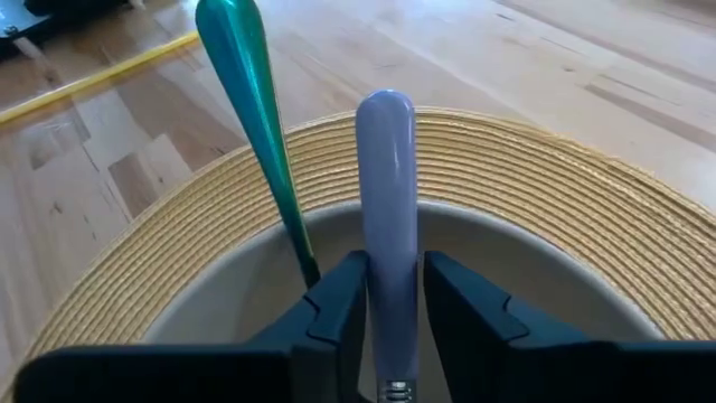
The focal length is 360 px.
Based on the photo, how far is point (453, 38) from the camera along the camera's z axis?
271 mm

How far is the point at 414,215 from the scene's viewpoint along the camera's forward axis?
0.315ft

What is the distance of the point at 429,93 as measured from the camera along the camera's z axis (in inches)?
9.53

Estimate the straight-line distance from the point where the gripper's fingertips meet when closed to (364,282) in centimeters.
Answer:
2.3

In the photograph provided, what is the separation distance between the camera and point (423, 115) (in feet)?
0.75

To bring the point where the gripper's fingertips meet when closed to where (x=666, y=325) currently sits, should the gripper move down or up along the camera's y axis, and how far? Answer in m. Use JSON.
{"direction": "down", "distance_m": 0.031}

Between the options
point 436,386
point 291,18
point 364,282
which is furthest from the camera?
point 291,18

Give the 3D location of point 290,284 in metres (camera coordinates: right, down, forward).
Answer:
(-0.026, 0.029, 0.128)

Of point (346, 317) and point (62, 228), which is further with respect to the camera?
point (62, 228)

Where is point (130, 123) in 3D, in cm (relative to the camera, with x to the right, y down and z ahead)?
(-17.8, -6.0, 27.2)

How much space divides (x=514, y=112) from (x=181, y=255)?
0.21m

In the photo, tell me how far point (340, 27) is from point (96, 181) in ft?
0.71

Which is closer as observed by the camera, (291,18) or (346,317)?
(346,317)

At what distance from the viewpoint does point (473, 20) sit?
27.9cm

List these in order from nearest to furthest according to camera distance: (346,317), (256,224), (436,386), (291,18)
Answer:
1. (346,317)
2. (436,386)
3. (256,224)
4. (291,18)

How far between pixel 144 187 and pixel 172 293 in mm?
85

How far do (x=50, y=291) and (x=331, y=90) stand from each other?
0.685ft

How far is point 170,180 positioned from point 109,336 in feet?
0.32

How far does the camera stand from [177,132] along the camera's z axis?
0.26 m

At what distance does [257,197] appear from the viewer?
214 millimetres

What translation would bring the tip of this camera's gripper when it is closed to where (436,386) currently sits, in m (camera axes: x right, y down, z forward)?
(0.019, 0.056, 0.036)

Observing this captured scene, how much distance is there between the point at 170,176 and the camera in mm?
236

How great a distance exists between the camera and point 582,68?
23.4 centimetres

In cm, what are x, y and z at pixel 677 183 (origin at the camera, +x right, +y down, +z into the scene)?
(15.7, -1.0, 18.1)

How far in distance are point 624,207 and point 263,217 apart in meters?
0.19

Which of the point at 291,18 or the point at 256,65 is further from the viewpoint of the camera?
the point at 291,18

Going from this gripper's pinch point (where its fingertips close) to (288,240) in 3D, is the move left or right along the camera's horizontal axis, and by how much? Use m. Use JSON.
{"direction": "left", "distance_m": 0.036}
